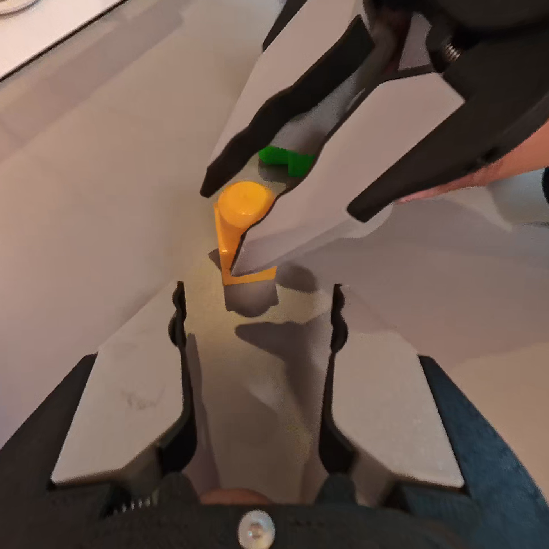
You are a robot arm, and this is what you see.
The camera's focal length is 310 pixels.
[request] Is the orange block at (238,213) at less than 10 centimeters from the camera?
A: No
B: Yes
[reply] A
[request] How far does the camera sit from the white tray at (79,18)?
A: 28 centimeters
B: 15 centimeters
[reply] A
[request] Let me know whether point (233,135) is farther from the camera than 30 centimeters.
A: Yes
B: No
[reply] B
[request] What depth would a depth sensor at the camera report for the green block at (287,162)?
A: 22 centimeters
B: 12 centimeters
[reply] A
[request] Okay, how far behind point (499,482) does point (4,182) sit?
A: 59 centimeters
B: 119 centimeters
C: 30 centimeters
D: 15 centimeters
[reply] D
[request] Estimate the camera's range to point (136,231).
A: 12 centimeters
B: 20 centimeters
[reply] B
[request] Quick check: how far is the green block at (287,162) from the orange block at (238,213)?
A: 14 centimeters
B: 10 centimeters
[reply] B
